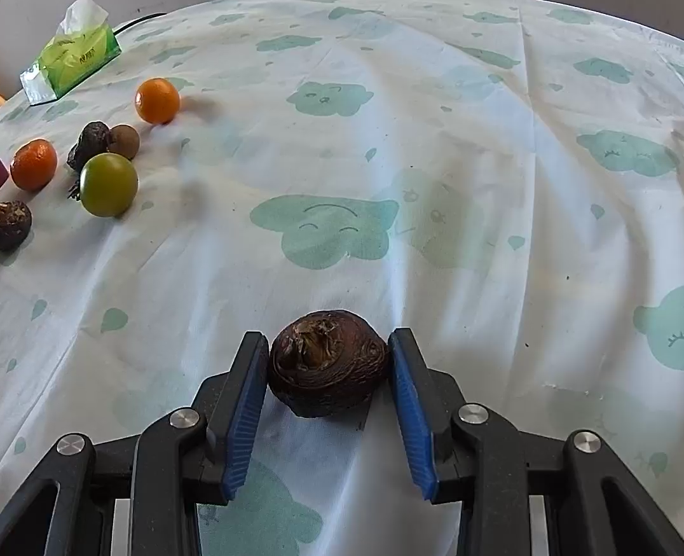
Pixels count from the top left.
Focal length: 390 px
Is the dark brown wrinkled fruit at pixel (328, 362) at less than 6.3in from the camera? Return a boolean. Answer: true
How far away from the viewer does the surface at (375, 532) sit? Roughly is fine. Answer: 4in
Find the depth of the surface at (49, 147). Roughly is fine. Answer: 9in
How far off is the surface at (208, 44) from whoever took this picture? Roughly is fine. Answer: 14in
what is the distance from camera to the surface at (527, 39) minus the distance to the surface at (350, 461)
Roughly is fine. Answer: 7in
